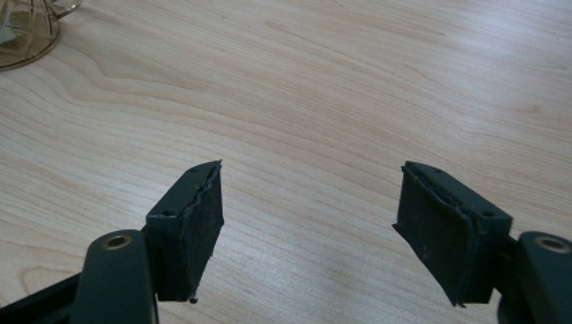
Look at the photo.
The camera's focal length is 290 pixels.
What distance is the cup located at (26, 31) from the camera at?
Approximately 19.7 centimetres.
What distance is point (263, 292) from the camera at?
Approximately 13.1 centimetres.
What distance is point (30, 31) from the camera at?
Approximately 19.9 centimetres.
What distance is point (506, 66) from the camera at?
Approximately 23.0 centimetres.
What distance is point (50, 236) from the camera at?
Approximately 13.9 centimetres.
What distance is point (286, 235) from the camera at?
Approximately 14.6 centimetres.
